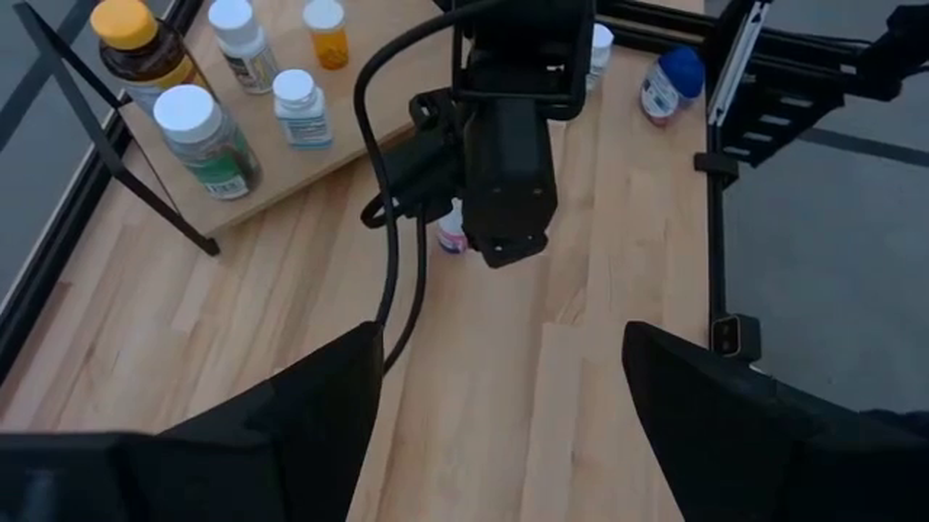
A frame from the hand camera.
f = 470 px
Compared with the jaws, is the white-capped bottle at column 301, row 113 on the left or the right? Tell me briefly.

Easy: left.

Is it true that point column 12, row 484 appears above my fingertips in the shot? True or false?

False.

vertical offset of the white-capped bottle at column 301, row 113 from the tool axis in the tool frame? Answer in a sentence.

Go 38 mm up.

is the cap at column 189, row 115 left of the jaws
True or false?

true

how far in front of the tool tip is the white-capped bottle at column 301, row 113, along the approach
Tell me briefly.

About 401 mm.

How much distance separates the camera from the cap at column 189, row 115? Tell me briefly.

401 mm from the camera.

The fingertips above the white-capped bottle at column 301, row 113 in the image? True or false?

False.

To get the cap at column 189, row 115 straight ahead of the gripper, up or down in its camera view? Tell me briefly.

In the picture, up.

